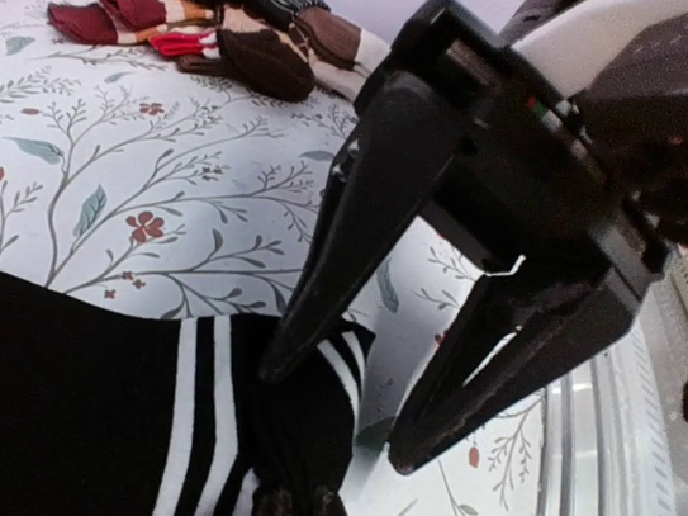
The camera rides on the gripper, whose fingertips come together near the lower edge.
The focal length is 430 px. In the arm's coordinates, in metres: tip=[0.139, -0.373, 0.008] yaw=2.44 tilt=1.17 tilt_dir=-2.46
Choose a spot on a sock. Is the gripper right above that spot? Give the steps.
Sock: at (84, 443)
Spot straight below the gripper: (300, 511)
Offset right in the image ≈ -0.054 m
Offset up in the image ≈ 0.011 m
Image right, in the arm's axes = (cos(yaw), sin(yaw)) = (cos(2.44), sin(2.44)) = (-0.764, 0.645)
Image up, in the arm's axes = (-sin(yaw), cos(yaw)) = (-0.645, -0.764)
Move = offset right · image right + offset up · image up = -0.054 · (-0.764, 0.645) + 0.011 · (-0.645, -0.764) = (0.034, -0.043) m
Goal = tip + move = (0.139, -0.373) + (0.034, -0.043) = (0.173, -0.416) m
Distance to move = √(0.034² + (-0.043)²) = 0.055 m
Lined up (within 0.02 m)? 0.055 ≥ 0.02, so no
